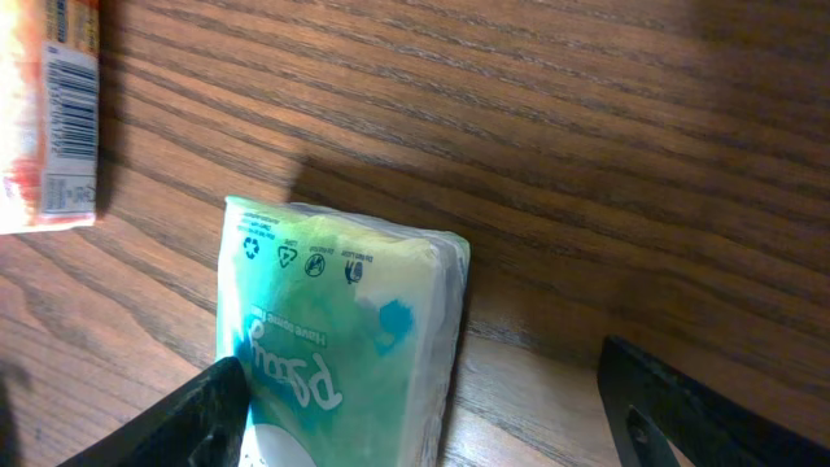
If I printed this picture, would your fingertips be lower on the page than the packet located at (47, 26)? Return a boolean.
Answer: True.
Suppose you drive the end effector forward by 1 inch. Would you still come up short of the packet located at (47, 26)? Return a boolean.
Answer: True
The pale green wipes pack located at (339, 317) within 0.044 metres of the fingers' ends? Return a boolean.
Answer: True
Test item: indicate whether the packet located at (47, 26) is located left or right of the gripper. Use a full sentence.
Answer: The side of the gripper that the packet located at (47, 26) is on is the left.
